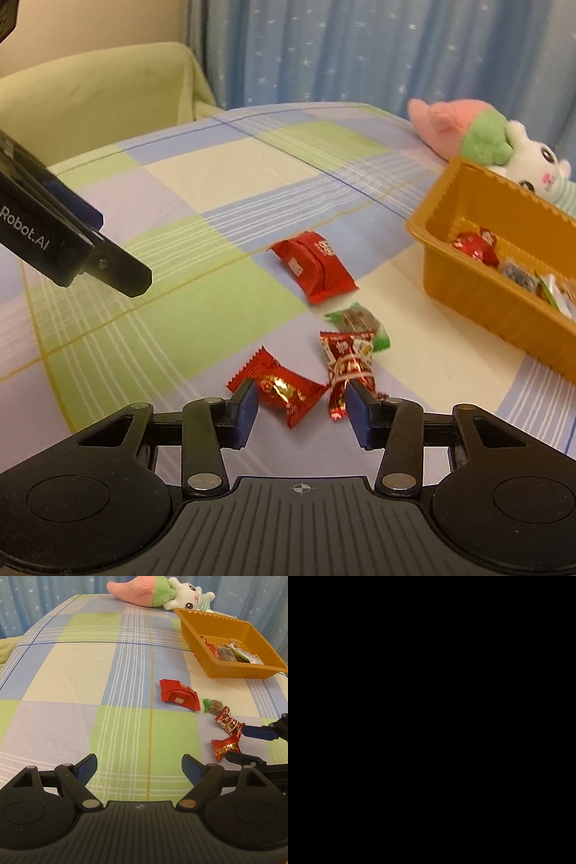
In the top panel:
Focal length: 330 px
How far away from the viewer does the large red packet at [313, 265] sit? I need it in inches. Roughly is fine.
It's 9 in away.
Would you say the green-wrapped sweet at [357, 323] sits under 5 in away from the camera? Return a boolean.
false
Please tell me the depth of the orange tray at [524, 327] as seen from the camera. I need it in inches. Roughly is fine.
Close to 8 in.
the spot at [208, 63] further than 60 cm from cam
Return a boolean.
true
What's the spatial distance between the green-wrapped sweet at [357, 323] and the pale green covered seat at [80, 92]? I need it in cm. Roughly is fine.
They're about 126 cm apart.
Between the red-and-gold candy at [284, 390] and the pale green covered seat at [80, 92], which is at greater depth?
The pale green covered seat, it's more distant.
